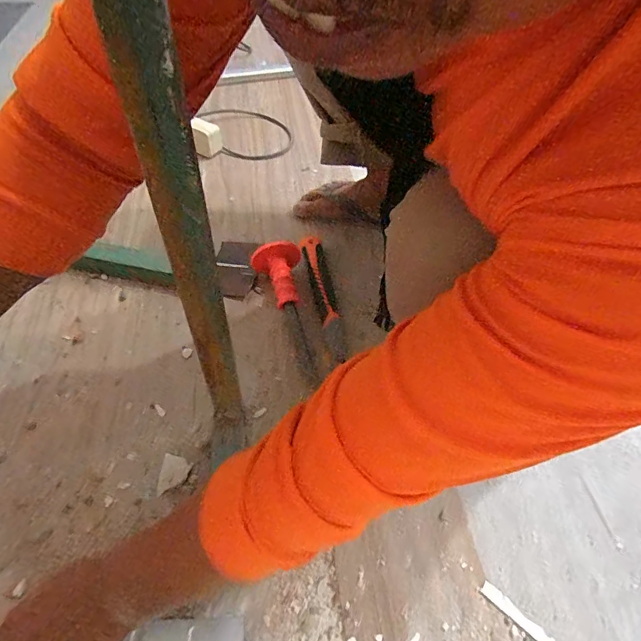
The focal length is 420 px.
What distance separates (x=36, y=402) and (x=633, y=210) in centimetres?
62.9

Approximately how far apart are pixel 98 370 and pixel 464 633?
528mm

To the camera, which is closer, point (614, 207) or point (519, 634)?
point (614, 207)

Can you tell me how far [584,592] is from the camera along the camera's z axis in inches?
16.95

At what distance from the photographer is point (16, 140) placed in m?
0.316

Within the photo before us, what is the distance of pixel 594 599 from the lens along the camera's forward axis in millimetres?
427

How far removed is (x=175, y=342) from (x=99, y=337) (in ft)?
0.367

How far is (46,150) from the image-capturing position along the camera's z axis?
33.0 cm

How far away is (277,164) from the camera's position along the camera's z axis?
893 mm

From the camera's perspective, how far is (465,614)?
1.372 feet

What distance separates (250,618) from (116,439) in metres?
0.254

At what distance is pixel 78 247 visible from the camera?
1.224 feet

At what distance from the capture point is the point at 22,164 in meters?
0.325

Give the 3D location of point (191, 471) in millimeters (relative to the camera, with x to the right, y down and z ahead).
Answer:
(-150, 175, 491)

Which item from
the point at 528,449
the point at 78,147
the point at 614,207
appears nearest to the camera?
the point at 614,207

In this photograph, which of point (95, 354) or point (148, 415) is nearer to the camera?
point (148, 415)

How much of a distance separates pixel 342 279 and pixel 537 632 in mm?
471

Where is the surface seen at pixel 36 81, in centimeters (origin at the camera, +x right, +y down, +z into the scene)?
(-20.4, -17.2, 30.4)

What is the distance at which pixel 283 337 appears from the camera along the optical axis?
2.026 feet

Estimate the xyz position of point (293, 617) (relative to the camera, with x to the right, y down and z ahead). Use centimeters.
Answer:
(-2.6, 29.2, 41.6)

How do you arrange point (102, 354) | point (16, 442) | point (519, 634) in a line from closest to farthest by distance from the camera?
1. point (519, 634)
2. point (16, 442)
3. point (102, 354)

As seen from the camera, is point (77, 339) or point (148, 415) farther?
point (77, 339)

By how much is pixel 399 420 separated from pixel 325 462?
59mm
